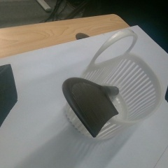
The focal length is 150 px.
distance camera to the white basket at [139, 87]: 26.6 cm
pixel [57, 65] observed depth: 30.5 cm
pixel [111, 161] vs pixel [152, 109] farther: pixel [111, 161]
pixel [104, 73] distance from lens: 25.1 cm
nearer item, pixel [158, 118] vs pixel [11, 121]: pixel [11, 121]
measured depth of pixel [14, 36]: 33.3 cm
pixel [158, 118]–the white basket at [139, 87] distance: 11.0 cm
